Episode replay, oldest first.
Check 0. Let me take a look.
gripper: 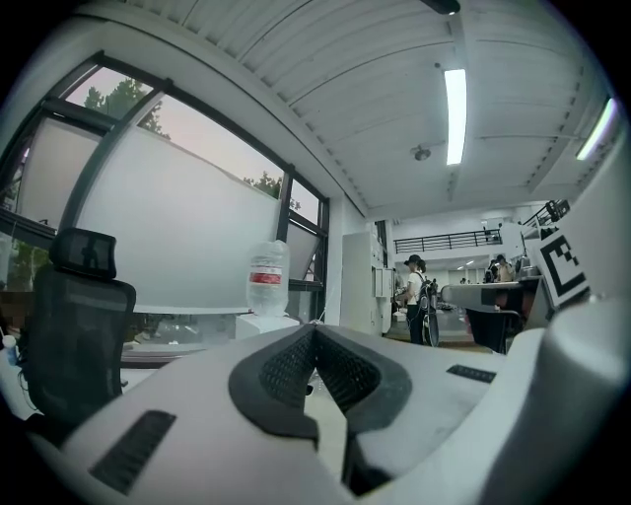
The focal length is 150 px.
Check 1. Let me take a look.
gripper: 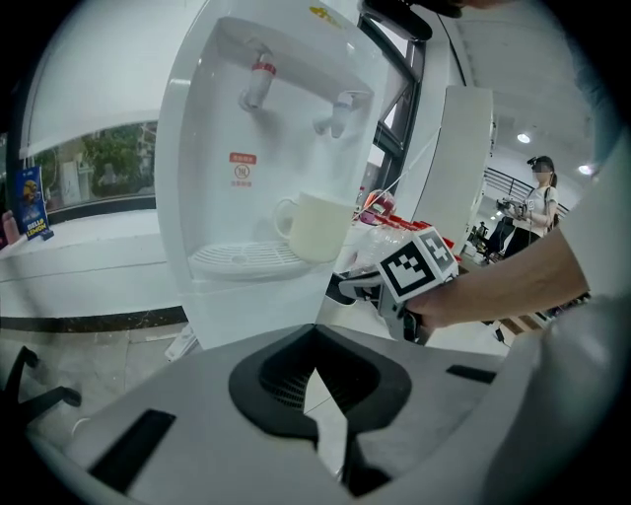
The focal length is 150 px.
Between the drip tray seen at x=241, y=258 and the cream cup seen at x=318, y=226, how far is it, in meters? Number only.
0.11
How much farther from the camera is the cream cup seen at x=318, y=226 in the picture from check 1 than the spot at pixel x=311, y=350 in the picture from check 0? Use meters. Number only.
0.09
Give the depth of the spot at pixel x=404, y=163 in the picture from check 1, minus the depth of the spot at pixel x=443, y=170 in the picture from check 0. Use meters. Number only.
-0.74
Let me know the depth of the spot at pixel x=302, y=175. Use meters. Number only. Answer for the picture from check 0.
2.07
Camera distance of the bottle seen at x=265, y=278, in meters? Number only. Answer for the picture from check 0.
0.82
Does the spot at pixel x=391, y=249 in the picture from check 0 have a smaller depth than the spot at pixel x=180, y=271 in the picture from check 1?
No
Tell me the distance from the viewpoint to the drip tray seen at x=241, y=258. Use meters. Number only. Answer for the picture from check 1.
0.19
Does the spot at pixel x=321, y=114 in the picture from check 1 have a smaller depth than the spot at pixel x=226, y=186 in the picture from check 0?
Yes
